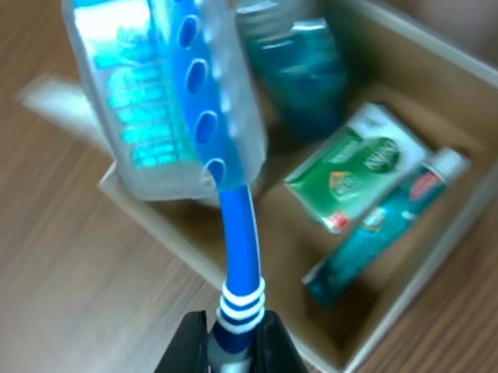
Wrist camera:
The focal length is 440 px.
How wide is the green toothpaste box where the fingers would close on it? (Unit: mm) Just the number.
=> 55
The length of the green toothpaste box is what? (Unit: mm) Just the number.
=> 91
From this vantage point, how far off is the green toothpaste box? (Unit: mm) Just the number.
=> 315
